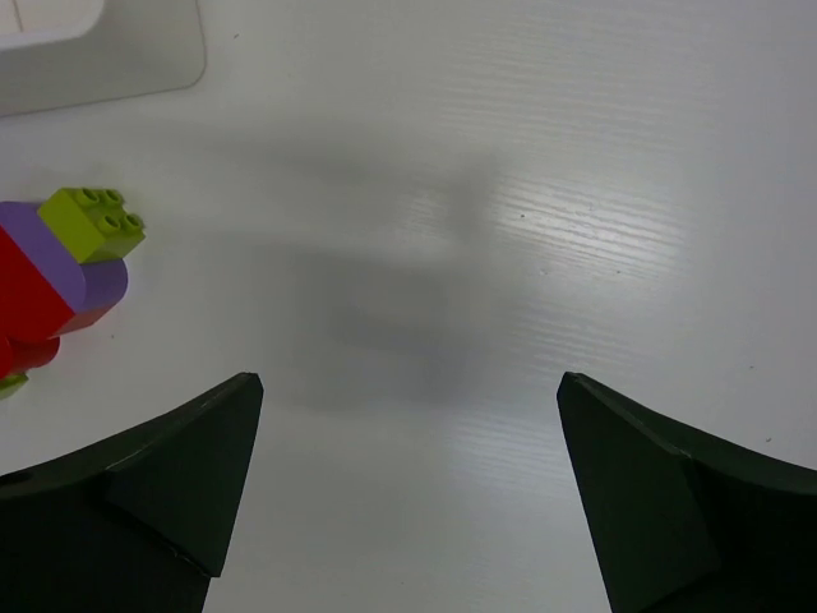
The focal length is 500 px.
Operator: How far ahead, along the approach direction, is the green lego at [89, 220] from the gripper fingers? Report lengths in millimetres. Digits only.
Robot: 107
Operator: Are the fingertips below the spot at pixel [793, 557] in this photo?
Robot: no
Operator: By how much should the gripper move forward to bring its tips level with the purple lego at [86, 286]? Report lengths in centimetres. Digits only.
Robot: 8.9
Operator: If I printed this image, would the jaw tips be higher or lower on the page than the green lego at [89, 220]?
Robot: lower
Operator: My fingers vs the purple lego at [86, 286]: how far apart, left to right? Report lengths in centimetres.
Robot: left 15.8
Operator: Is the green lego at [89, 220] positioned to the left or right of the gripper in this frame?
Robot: left
